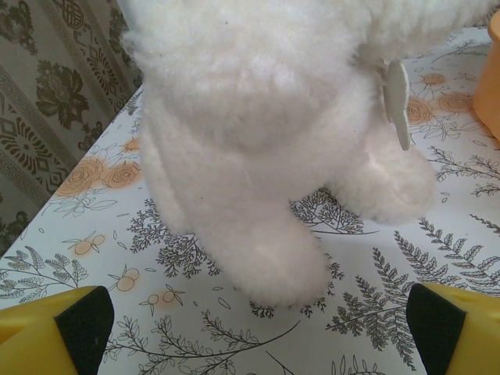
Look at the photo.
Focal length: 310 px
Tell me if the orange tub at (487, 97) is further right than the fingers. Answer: yes
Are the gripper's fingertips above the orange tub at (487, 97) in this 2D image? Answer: no
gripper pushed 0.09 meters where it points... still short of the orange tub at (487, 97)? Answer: yes
